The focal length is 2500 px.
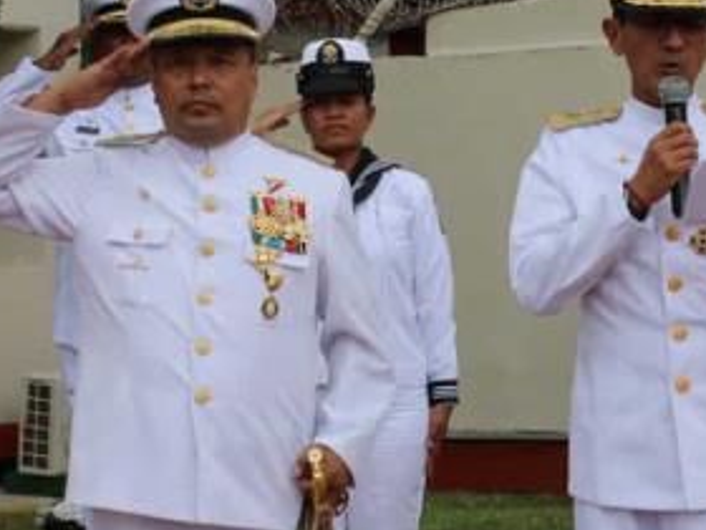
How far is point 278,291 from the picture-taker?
505 centimetres

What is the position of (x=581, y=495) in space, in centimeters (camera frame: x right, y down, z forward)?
(48, 49, 532)

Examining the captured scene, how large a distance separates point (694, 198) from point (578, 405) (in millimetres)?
602

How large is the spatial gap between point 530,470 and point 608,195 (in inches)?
341

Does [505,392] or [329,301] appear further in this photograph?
[505,392]

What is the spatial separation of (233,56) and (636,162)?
2.98 ft

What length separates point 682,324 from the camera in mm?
5247

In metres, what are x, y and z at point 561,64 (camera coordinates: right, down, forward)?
(1.14, -1.10, 13.71)

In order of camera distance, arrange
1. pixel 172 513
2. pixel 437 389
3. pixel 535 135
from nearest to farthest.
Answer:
pixel 172 513, pixel 437 389, pixel 535 135

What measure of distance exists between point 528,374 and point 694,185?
8.75 meters

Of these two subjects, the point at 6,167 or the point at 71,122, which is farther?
the point at 71,122

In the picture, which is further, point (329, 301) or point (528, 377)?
point (528, 377)

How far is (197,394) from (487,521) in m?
7.44

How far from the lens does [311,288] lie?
16.8ft

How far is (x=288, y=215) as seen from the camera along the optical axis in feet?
16.7

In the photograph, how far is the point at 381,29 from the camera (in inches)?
597

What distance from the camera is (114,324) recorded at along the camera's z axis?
16.5 feet

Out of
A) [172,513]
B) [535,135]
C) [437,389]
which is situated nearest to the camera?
[172,513]

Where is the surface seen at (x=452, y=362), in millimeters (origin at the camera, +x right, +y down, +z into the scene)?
(291, 284, 7338)

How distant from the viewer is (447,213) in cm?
1415

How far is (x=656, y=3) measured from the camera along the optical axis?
17.1ft

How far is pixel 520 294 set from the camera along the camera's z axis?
208 inches

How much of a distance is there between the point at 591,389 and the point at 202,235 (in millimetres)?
939
